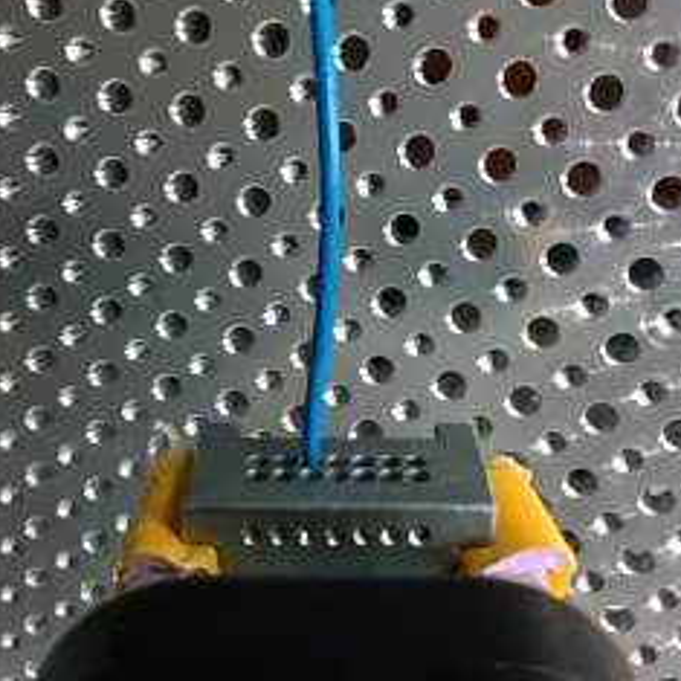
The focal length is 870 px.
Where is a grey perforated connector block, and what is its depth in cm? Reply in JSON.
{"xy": [375, 514], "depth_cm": 11.3}
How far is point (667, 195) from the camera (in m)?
0.212
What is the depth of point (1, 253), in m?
0.252
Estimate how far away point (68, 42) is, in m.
0.225
